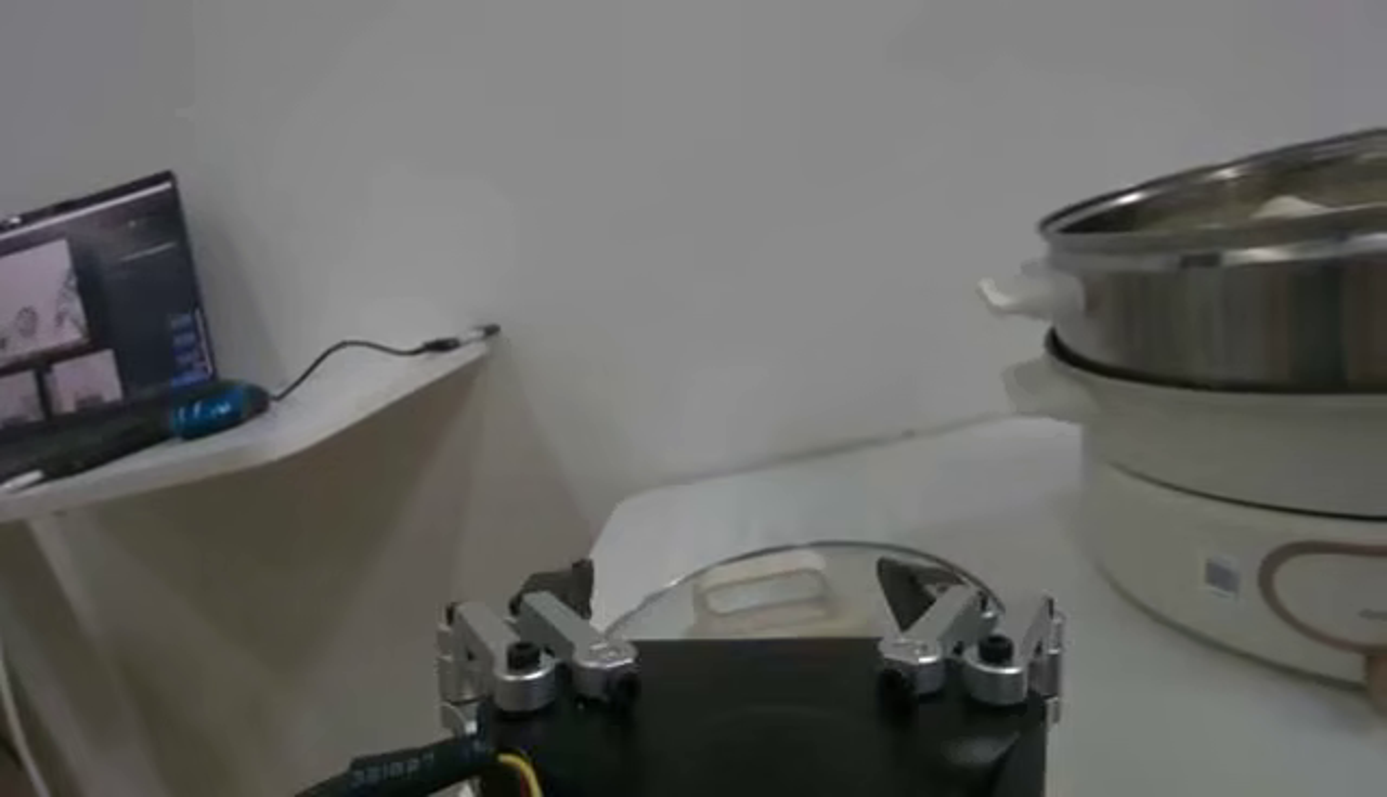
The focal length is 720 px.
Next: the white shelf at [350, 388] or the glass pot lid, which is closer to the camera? The glass pot lid.
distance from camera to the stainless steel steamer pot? 0.276 m.
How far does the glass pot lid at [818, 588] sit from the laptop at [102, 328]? 0.839 m.
